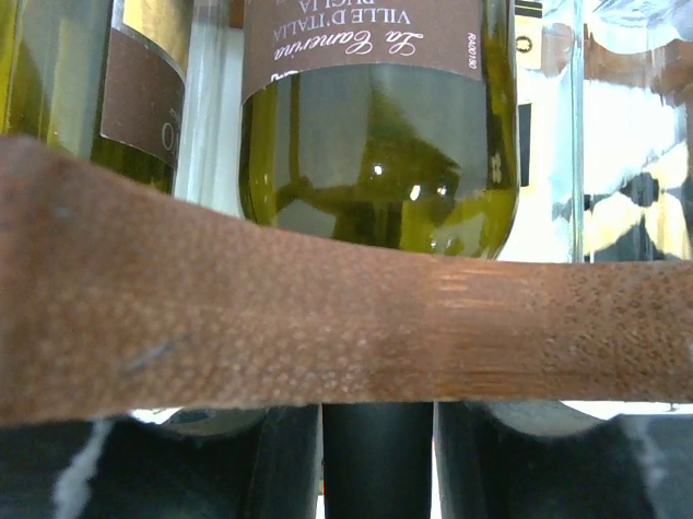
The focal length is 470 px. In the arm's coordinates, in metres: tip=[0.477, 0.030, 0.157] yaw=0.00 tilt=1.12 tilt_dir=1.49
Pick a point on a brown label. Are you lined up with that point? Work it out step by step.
Brown label: pixel (308, 35)
Spot straight below the gripper: (379, 322)
Error right in the image: about -0.025 m
Error up in the image: about 0.048 m
Image right, in the arm's axes = (cos(yaw), sin(yaw)) = (cos(0.00), sin(0.00)) = (1.000, 0.000)
Image up, in the arm's axes = (-sin(yaw), cos(yaw)) = (0.000, 1.000)
Move = error right * image right + error up * image up = -0.025 * (1.000, 0.000) + 0.048 * (0.000, 1.000) = (-0.025, 0.048) m
Goal = tip + move = (0.477, 0.030) + (-0.025, 0.048) = (0.452, 0.078) m
Length of the move = sqrt((-0.025)^2 + 0.048^2) = 0.054 m
Lined up (within 0.02 m)? 0.054 >= 0.02, so no
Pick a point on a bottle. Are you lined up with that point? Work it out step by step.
Bottle: pixel (379, 141)
Spot straight below the gripper: (379, 322)
Error right in the image: about -0.011 m
Error up in the image: about 0.026 m
Image right, in the arm's axes = (cos(yaw), sin(yaw)) = (cos(0.00), sin(0.00)) = (1.000, 0.000)
Image up, in the arm's axes = (-sin(yaw), cos(yaw)) = (0.000, 1.000)
Move = error right * image right + error up * image up = -0.011 * (1.000, 0.000) + 0.026 * (0.000, 1.000) = (-0.011, 0.026) m
Goal = tip + move = (0.477, 0.030) + (-0.011, 0.026) = (0.466, 0.056) m
Length of the move = sqrt((-0.011)^2 + 0.026^2) = 0.028 m
Lined up (within 0.02 m)? 0.028 >= 0.02, so no
